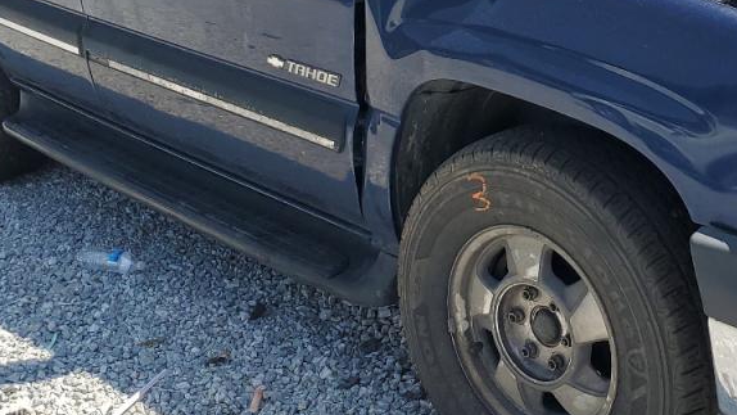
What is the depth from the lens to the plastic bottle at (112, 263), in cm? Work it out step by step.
Edge pixels: (76, 256), (140, 265)
True size parallel to the image plane ≈ 21.8 cm
Size in the image = √((140 − 76)² + (265 − 256)²) = 65 px
Focal length ≈ 1240 px
Distance from the camera = focal length × true size / size in the image = 1240 × 21.8 / 65 = 415.9 cm
